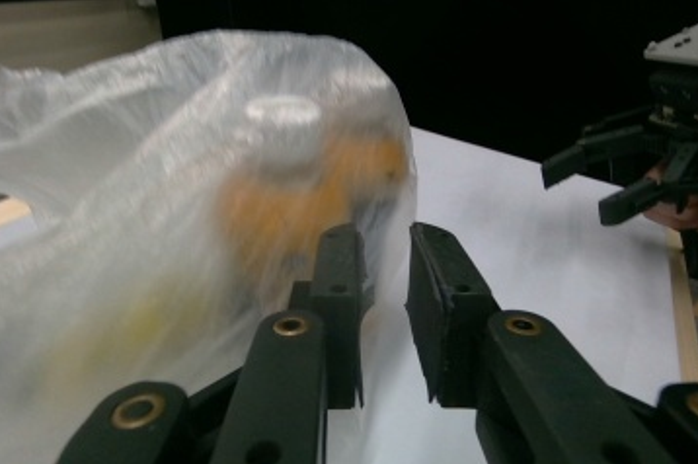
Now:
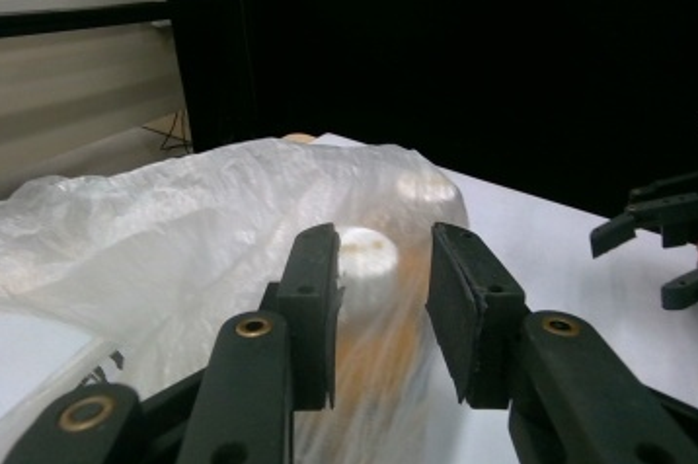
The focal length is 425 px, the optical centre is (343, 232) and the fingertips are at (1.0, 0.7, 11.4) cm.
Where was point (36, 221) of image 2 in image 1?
out of view
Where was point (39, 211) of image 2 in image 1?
out of view
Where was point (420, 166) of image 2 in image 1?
[353, 55]
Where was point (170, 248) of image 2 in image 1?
[120, 125]
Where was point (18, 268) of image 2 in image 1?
out of view
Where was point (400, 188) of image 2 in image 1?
[331, 70]
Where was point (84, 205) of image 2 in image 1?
[39, 94]
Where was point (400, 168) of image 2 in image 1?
[333, 51]
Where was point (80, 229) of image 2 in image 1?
[35, 113]
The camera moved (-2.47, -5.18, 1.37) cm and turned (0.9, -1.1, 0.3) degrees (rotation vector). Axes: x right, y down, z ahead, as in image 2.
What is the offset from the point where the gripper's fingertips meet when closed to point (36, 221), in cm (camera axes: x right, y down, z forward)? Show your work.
In image 1: out of view, so can't triangulate
Depth by eye ≈ 17.6 cm
Right of the camera ≈ -12.9 cm
Down from the camera ≈ -0.5 cm
Offset = (right, down, depth) - fingertips = (-12.9, -0.5, 17.6) - (1.0, 0.7, 11.4) = (-13.9, -1.2, 6.2) cm
Is that point where the fingertips would close? no
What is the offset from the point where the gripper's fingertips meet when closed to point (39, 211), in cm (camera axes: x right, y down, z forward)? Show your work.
In image 1: out of view, so can't triangulate
Depth by eye ≈ 17.8 cm
Right of the camera ≈ -12.9 cm
Down from the camera ≈ -0.9 cm
Offset = (right, down, depth) - fingertips = (-12.9, -0.9, 17.8) - (1.0, 0.7, 11.4) = (-13.9, -1.6, 6.4) cm
Is that point where the fingertips would close? no
